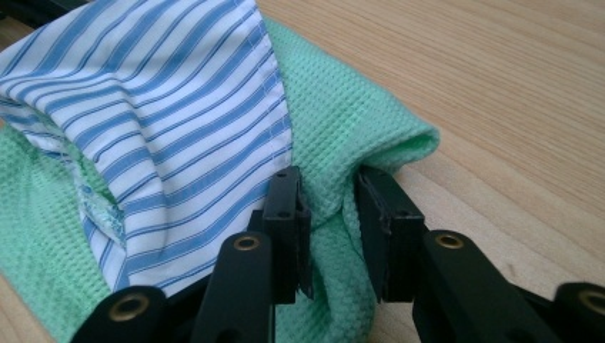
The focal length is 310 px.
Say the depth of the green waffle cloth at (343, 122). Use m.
0.097 m
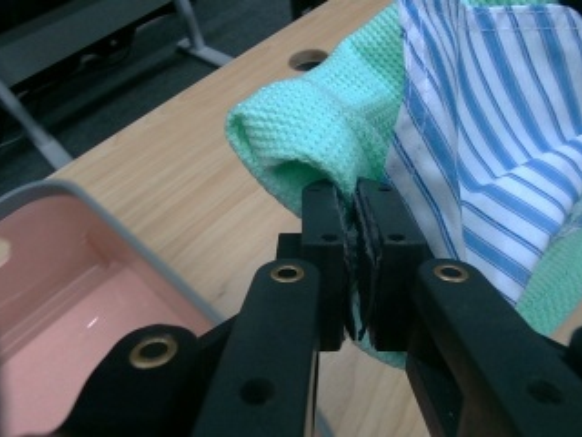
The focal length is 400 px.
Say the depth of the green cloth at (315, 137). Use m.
0.098 m
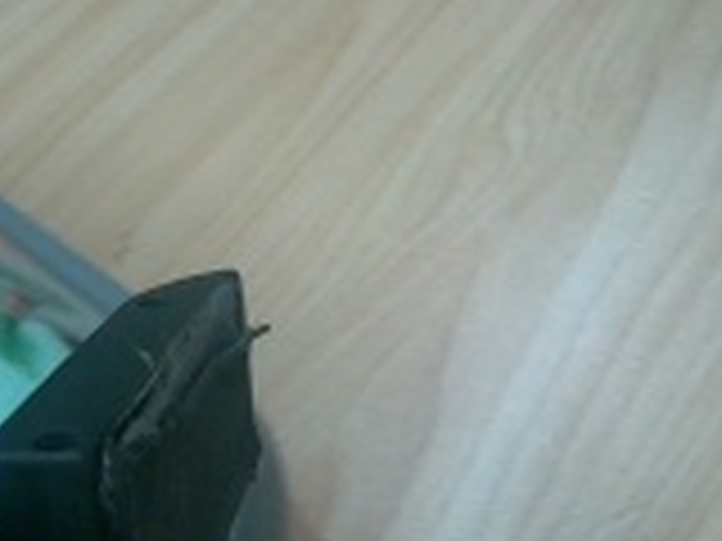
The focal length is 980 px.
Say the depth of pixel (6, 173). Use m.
0.337 m
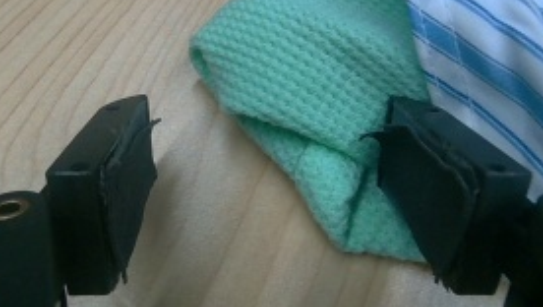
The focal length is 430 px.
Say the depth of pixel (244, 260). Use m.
0.099 m
